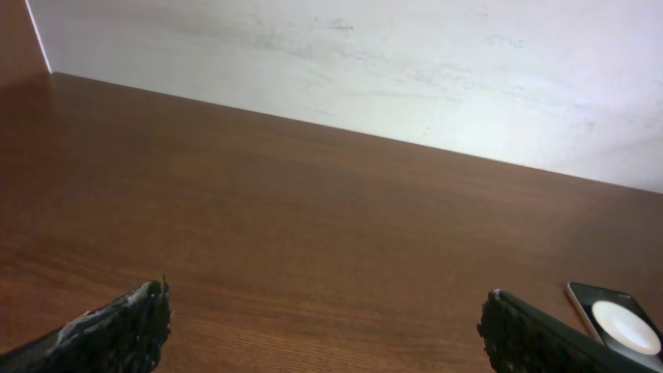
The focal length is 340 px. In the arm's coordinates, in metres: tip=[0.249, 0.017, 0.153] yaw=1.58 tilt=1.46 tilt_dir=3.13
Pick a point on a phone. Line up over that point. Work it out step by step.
Phone: pixel (623, 327)
Where the gripper would land: below the picture
Gap right in the picture ≈ 0.311 m
Gap up in the picture ≈ 0.136 m
Picture right, in the arm's axes = (cos(yaw), sin(yaw)) = (cos(1.58), sin(1.58)) = (-0.009, 1.000)
Picture up, in the arm's axes = (-sin(yaw), cos(yaw)) = (-1.000, -0.009)
Move = gap right × picture right + gap up × picture up = 0.311 × (-0.009, 1.000) + 0.136 × (-1.000, -0.009) = (-0.139, 0.310) m
New position = tip + move = (0.249, 0.017) + (-0.139, 0.310) = (0.110, 0.327) m
Length of the move = √((-0.139)² + 0.310²) = 0.340 m
Lined up already (within 0.02 m)? 0.340 ≥ 0.02, so no
